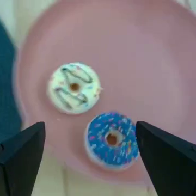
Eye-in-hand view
Input: How far across, left or right, is the blue sprinkled donut near (111, 138) from the jaws?
Output: Around 0.02 m to the right.
Input: How far ahead, along the approach direction, is the blue sprinkled donut near (111, 138) from the gripper fingers?
Output: 0.03 m forward.
Input: According to the camera on the gripper, do we move up or down to point at the blue sprinkled donut near (111, 138)?
Output: Down, in the image.
